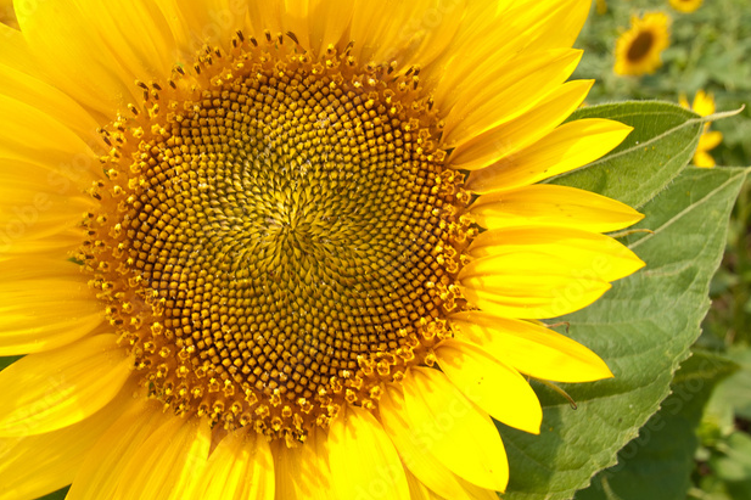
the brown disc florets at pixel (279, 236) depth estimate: 28.2 centimeters
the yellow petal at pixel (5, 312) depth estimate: 24.8 centimeters
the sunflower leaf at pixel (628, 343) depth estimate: 26.8 centimeters
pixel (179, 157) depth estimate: 28.8 centimeters
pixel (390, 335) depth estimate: 28.3 centimeters
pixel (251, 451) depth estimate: 26.6 centimeters
